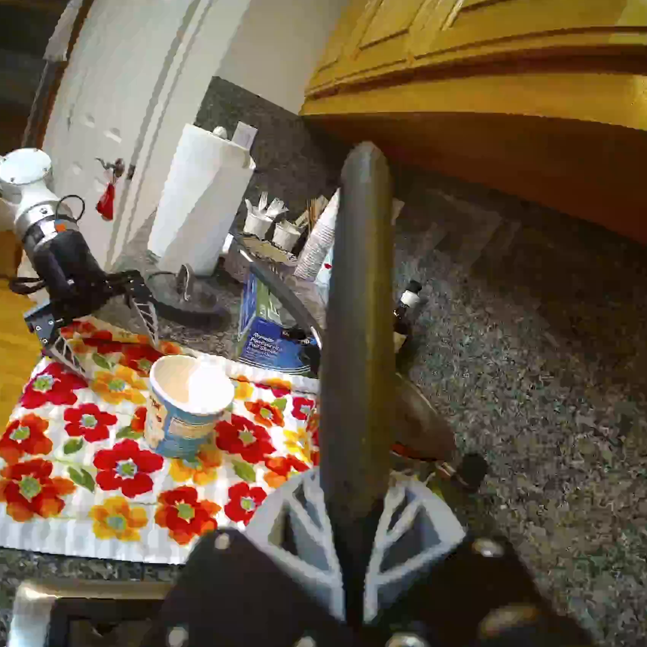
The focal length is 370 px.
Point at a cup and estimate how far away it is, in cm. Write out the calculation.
Position in the image: (191, 390)
Edge pixels: (181, 458), (195, 357)
Span in the image = √((195 - 181)² + (458 - 357)²) = 102 px
Actual span ≈ 11.3 cm
Depth = focal length × actual span / span in the image = 370 × 11.3 / 102 = 41.0 cm
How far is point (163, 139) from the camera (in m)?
1.223
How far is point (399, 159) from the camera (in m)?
1.052
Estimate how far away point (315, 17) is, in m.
1.074
